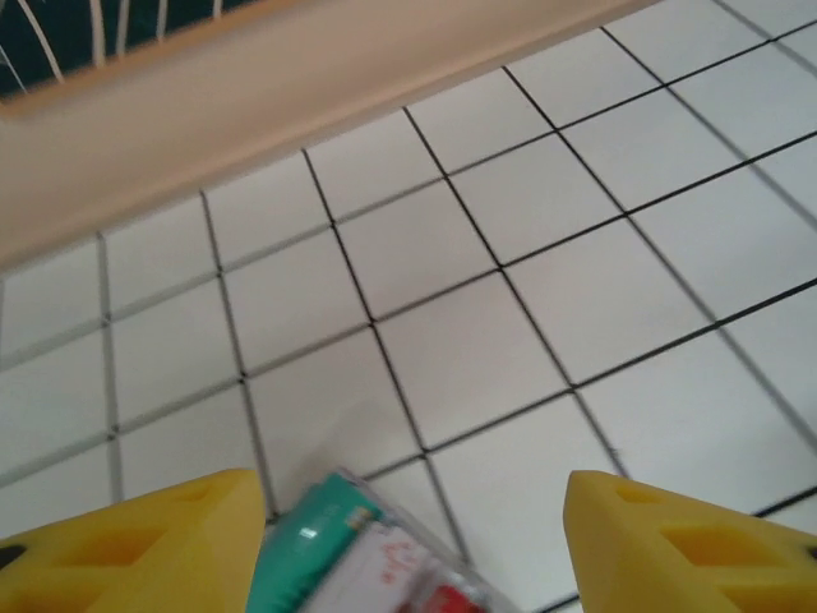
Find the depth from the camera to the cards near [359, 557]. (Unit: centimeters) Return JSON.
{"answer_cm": 23.0}
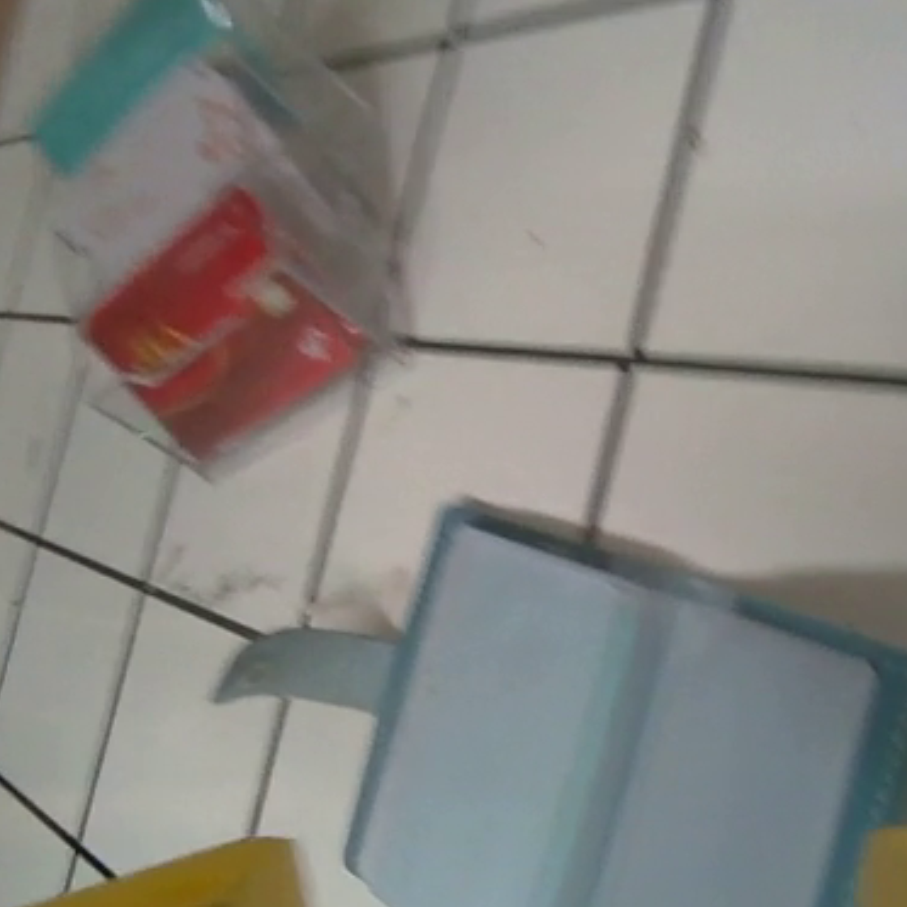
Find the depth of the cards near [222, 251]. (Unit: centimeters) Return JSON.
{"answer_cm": 27.7}
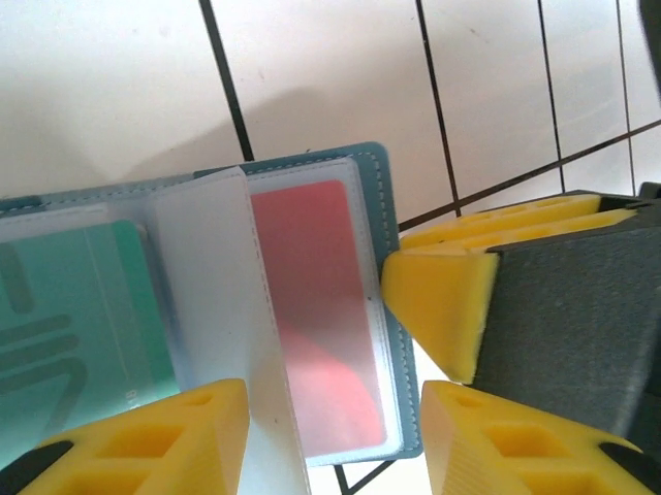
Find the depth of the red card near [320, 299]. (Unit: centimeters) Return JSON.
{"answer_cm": 12.3}
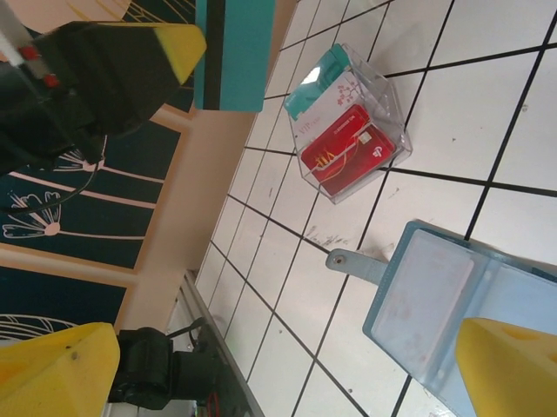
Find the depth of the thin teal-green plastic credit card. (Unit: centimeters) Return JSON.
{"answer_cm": 24.2}
